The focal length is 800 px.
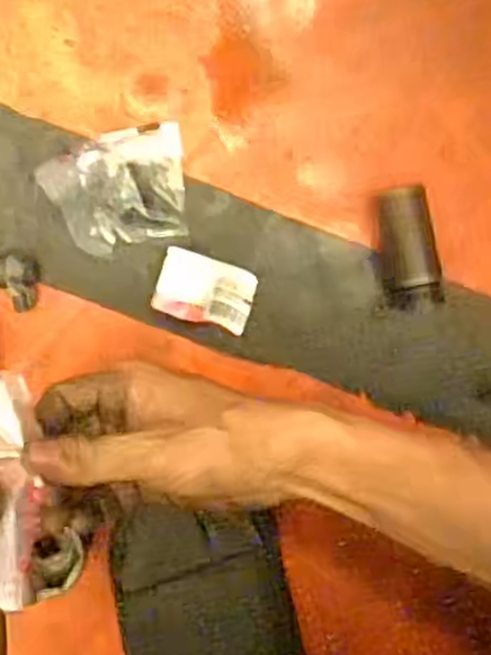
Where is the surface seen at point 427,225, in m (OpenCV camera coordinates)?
(0.113, -0.064, 0.499)

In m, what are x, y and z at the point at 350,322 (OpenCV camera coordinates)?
(0.070, -0.004, 0.534)

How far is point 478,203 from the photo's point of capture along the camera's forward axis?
0.527 meters

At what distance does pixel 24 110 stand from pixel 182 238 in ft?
0.429

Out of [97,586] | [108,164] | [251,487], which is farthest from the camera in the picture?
[97,586]

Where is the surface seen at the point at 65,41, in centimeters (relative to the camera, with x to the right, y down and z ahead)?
(-11.4, -18.2, 49.2)

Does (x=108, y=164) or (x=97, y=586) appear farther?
(x=97, y=586)

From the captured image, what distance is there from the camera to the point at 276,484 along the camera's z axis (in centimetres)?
37.8

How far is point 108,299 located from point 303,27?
0.217 metres

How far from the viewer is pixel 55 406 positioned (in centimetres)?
37.9

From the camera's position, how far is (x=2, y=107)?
0.495 meters

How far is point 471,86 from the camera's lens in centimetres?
51.9

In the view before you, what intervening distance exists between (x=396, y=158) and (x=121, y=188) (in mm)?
180

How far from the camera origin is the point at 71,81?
0.497m

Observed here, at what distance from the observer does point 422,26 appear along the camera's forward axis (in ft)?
1.682

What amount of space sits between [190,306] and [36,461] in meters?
0.179

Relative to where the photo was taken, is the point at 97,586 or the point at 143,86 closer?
the point at 143,86

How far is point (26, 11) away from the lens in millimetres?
486

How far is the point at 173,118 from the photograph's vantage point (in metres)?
0.502

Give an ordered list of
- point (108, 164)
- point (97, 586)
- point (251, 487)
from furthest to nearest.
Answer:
point (97, 586), point (108, 164), point (251, 487)

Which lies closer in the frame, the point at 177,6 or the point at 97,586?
the point at 177,6

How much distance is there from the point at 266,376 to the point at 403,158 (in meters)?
0.170

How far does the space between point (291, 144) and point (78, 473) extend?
0.265 metres
